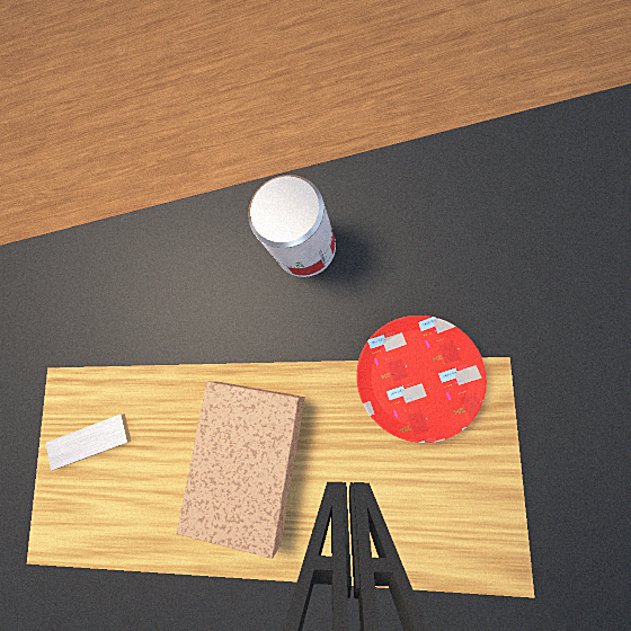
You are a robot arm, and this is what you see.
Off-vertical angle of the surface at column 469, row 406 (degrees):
61
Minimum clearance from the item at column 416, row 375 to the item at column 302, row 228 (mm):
96
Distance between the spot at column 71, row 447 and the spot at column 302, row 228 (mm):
385
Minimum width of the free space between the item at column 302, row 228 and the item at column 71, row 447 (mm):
261
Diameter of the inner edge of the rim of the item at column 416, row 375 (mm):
131
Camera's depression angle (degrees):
76
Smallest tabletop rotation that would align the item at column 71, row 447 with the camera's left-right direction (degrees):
20
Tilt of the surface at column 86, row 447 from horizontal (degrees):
0
